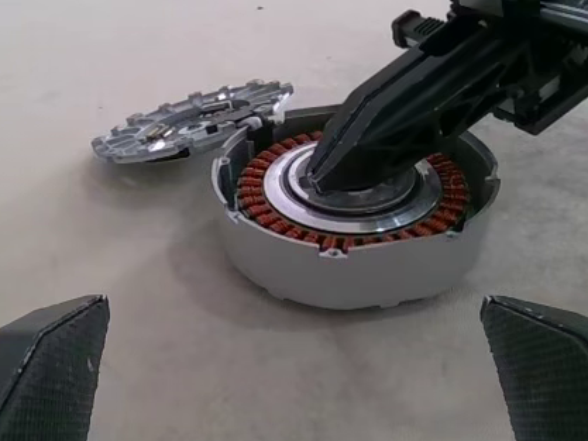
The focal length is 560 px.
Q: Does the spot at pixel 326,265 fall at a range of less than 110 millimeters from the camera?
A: no
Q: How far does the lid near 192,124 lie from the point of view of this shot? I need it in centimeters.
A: 24.4
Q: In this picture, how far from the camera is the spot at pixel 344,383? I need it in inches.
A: 6.1
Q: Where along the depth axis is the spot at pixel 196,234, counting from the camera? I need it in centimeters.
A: 21.2
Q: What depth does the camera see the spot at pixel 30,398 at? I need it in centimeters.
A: 6.5
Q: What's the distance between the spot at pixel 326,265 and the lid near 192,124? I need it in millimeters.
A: 111
